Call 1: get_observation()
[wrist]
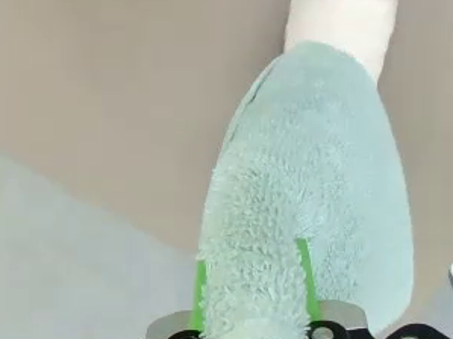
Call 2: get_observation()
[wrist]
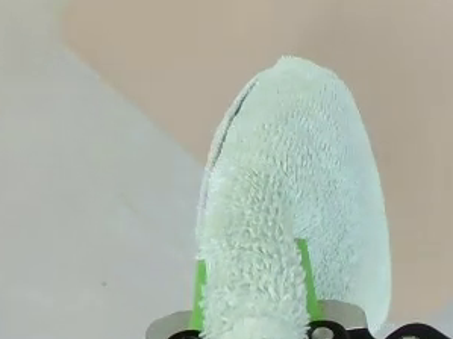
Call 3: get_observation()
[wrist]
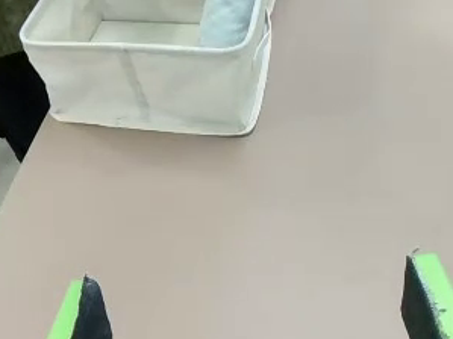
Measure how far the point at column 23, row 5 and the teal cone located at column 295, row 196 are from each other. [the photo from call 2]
180.6 centimetres
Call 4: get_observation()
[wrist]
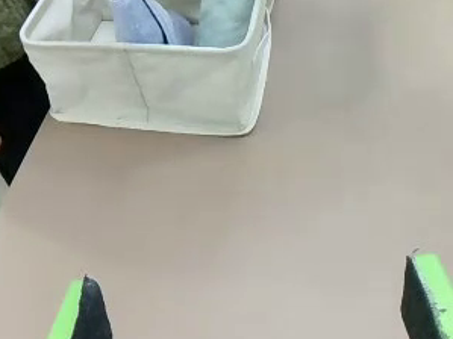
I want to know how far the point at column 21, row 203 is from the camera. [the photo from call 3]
63.3 centimetres
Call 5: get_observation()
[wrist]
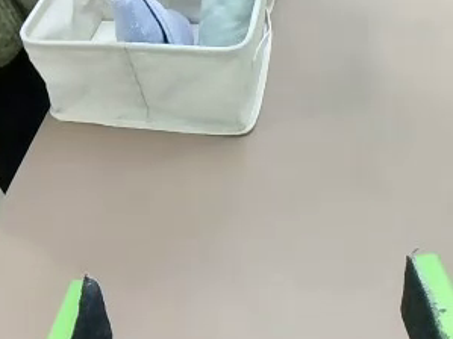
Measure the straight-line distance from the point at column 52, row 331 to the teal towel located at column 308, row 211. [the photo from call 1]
205.8 centimetres
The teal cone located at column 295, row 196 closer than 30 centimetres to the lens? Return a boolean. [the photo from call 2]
True
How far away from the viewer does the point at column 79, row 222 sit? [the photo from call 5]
61.5 centimetres
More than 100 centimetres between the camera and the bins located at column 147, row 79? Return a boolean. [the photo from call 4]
False
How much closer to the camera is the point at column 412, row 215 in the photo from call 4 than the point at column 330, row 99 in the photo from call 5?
11.0 centimetres
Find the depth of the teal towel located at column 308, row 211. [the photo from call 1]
15.9 centimetres
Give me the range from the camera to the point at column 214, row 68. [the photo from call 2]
60.9 centimetres
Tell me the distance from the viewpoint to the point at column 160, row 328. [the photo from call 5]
53.9 centimetres
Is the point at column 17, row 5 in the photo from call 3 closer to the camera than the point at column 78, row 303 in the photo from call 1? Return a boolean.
True
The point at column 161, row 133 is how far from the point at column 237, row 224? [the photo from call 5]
16.4 centimetres
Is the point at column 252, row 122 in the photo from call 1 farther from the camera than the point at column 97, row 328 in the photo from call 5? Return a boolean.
True
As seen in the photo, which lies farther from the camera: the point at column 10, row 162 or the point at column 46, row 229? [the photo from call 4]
The point at column 10, row 162
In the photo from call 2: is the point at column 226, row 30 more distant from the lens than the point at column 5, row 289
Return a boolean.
False
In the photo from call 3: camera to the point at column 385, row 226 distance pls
59.3 centimetres
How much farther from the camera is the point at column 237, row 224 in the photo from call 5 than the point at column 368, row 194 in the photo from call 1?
41.0 centimetres
